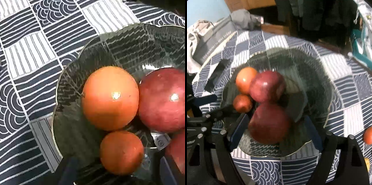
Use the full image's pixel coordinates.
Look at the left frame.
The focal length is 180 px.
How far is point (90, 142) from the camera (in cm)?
19.2
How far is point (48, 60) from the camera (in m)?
0.237
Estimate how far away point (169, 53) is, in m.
0.253
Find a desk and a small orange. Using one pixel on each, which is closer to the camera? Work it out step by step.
Desk: pixel (25, 77), depth ≈ 22.1 cm
Small orange: pixel (121, 152), depth ≈ 15.5 cm
Depths: 15.5 < 22.1
Closer to the camera: small orange
